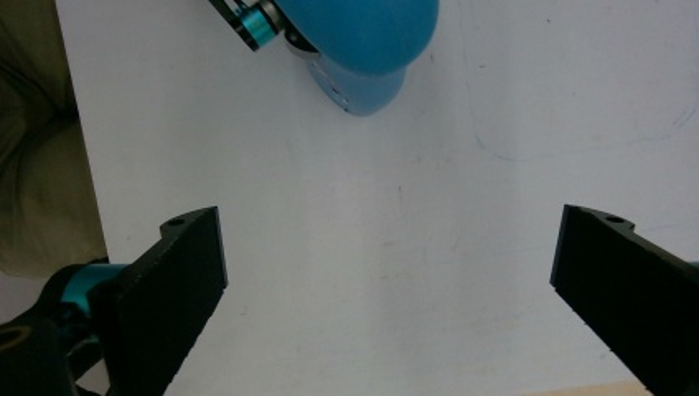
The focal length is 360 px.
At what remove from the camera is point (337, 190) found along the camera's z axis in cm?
28.1

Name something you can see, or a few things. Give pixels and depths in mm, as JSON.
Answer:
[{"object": "bottle", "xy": [361, 48], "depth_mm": 119}]

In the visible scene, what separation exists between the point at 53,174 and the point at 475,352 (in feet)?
1.555

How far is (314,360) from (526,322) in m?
0.175

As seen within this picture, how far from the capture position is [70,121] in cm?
44.9

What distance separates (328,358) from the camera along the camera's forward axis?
291 millimetres

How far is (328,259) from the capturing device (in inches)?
11.22

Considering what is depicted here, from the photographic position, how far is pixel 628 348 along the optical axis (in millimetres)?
75

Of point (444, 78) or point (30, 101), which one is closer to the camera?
point (444, 78)

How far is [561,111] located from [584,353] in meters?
0.197

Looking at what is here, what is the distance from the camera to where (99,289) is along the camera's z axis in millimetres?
61

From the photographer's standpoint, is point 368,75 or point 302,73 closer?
point 368,75

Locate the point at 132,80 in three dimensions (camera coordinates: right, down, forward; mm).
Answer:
(-167, -90, 274)

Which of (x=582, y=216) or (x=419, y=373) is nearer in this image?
(x=582, y=216)

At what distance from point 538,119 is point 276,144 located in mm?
204

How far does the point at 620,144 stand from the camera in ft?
0.908

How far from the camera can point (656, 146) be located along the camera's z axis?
27.7cm

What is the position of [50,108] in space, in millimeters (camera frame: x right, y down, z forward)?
(-367, -110, 437)
